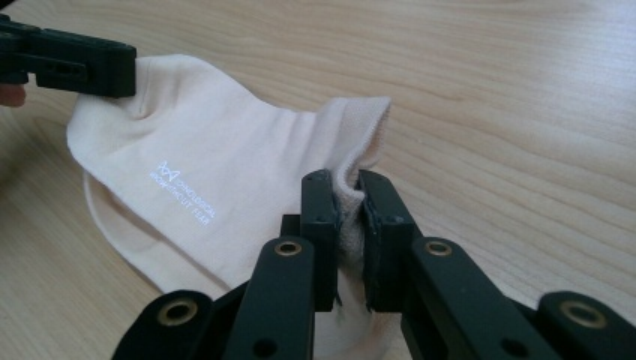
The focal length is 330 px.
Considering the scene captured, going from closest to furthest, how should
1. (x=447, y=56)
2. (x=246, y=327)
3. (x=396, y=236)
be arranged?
(x=246, y=327) < (x=396, y=236) < (x=447, y=56)

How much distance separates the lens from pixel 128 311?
143 millimetres

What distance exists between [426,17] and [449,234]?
0.488 feet

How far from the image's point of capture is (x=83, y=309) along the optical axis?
0.147 meters

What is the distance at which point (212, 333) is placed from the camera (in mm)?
55

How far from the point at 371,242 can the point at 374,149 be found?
4.6 centimetres

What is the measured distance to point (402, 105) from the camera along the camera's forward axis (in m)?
0.174

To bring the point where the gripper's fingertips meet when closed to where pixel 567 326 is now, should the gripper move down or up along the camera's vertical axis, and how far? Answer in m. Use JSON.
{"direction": "down", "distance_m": 0.017}

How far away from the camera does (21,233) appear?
0.585 feet

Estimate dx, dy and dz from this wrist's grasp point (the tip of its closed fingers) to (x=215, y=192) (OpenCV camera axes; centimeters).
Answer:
(-5.5, -0.1, 3.4)

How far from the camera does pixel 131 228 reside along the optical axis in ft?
0.525

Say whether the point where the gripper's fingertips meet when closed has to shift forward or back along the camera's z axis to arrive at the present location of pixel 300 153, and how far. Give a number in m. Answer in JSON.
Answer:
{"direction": "forward", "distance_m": 0.034}

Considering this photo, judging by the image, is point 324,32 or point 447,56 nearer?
point 447,56

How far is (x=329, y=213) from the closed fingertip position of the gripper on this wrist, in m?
0.035

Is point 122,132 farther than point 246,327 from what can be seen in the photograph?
Yes

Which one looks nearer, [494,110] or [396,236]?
[396,236]

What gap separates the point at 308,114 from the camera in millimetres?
163

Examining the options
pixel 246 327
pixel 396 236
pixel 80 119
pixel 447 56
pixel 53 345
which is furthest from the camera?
pixel 447 56

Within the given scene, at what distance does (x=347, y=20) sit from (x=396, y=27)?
3.6cm

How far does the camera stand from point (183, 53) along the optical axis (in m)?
0.240

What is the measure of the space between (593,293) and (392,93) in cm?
12.3

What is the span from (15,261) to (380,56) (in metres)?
0.230

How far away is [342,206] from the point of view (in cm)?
9.1

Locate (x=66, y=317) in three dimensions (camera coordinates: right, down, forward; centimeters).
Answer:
(-11.4, 6.3, 14.7)

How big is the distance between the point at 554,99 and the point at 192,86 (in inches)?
7.30

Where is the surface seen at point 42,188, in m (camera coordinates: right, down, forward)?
(-0.165, 0.005, 0.194)

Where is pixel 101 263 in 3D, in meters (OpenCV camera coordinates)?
(-0.106, 0.041, 0.158)
